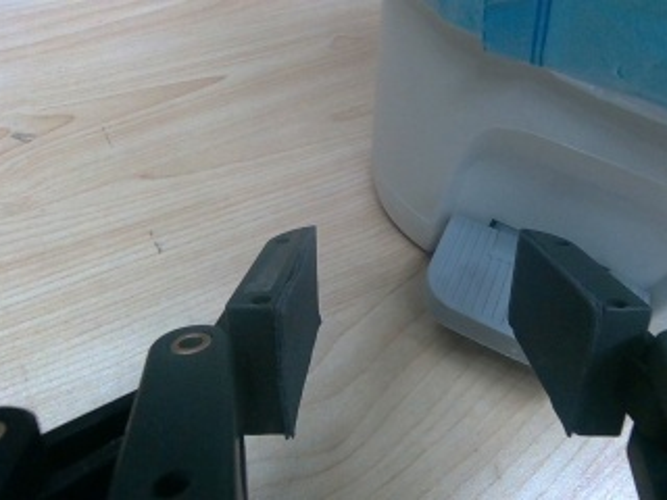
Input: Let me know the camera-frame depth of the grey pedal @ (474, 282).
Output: 13.8 cm.
